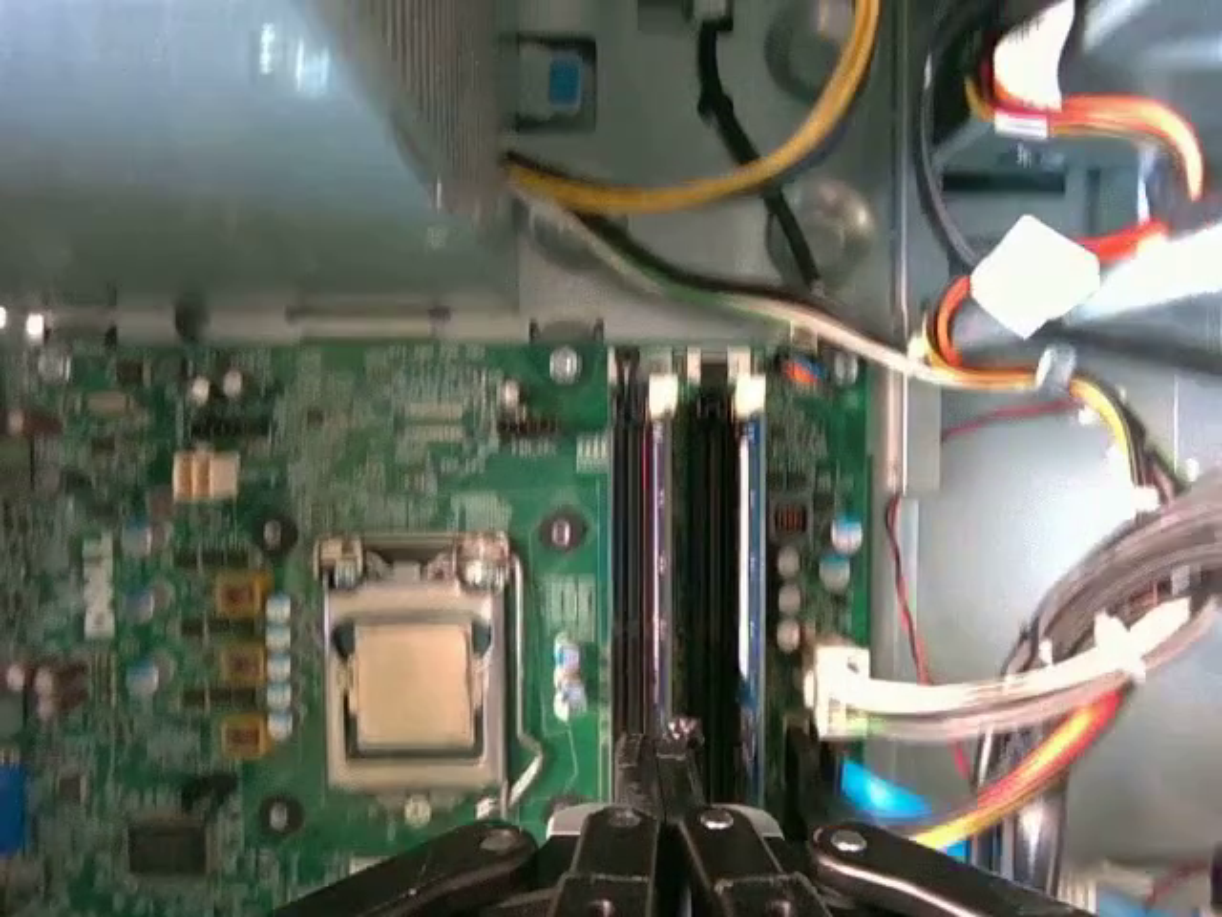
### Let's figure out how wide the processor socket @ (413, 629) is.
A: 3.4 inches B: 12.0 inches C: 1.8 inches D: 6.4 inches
C

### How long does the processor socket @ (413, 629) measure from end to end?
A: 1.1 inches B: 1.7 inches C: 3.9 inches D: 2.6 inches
D

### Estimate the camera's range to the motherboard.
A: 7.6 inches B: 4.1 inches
A

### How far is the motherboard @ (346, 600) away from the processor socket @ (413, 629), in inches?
0.7 inches.

